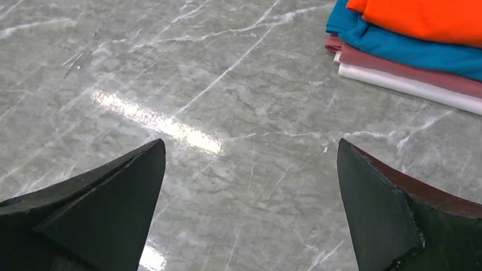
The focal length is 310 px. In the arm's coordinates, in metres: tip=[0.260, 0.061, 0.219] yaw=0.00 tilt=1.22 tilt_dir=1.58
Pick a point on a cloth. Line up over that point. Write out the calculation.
Cloth: at (478, 64)
Going straight down, the gripper lands at: (262, 190)
Gap right in the image ~ 0.223 m
Gap up in the image ~ 0.119 m
Image right, in the arm's axes = (cos(yaw), sin(yaw)) = (cos(0.00), sin(0.00)) = (1.000, 0.000)
Image up, in the arm's axes = (-sin(yaw), cos(yaw)) = (0.000, 1.000)
Move = gap right * image right + gap up * image up = 0.223 * (1.000, 0.000) + 0.119 * (0.000, 1.000) = (0.223, 0.119) m
Goal = tip + move = (0.260, 0.061) + (0.223, 0.119) = (0.483, 0.180) m
Distance to move = sqrt(0.223**2 + 0.119**2) = 0.253 m
Lined up before the move (within 0.02 m)? 0.253 >= 0.02, so no
